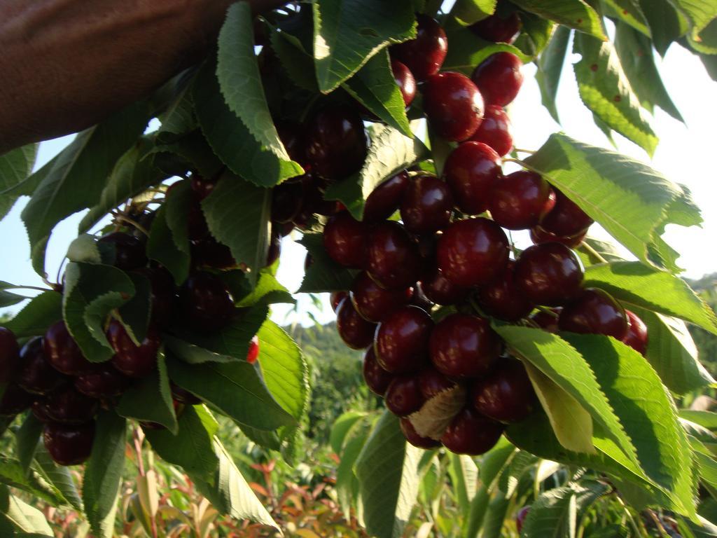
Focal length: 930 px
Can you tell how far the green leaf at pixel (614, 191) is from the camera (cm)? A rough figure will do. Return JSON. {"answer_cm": 31}
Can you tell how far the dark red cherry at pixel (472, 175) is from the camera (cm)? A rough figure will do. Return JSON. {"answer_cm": 32}
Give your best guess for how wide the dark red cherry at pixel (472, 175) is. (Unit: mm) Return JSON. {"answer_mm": 25}
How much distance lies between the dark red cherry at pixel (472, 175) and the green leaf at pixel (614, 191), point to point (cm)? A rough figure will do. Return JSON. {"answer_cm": 5}
